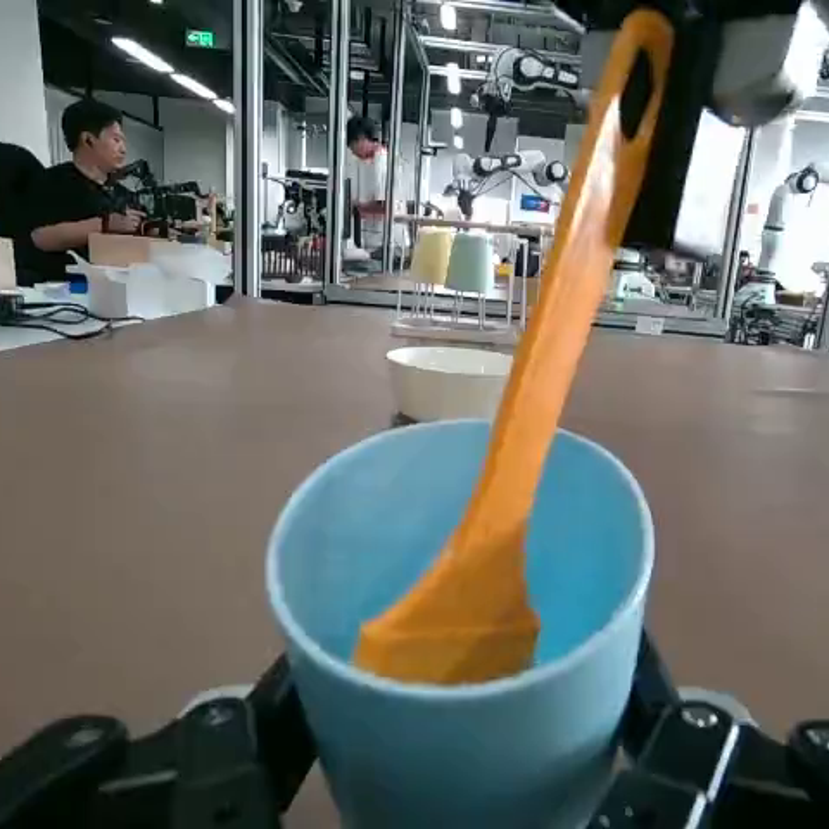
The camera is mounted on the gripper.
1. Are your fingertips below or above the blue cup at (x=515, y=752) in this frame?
above
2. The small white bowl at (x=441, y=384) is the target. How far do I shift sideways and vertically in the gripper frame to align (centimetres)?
left by 5.3 cm and up by 3.6 cm
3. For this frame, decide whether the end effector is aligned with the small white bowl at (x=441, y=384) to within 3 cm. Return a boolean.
false
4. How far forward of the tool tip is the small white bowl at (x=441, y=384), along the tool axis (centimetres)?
34.7 cm
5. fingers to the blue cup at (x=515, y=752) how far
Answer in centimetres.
6.2 cm
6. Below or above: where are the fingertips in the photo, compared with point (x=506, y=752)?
above
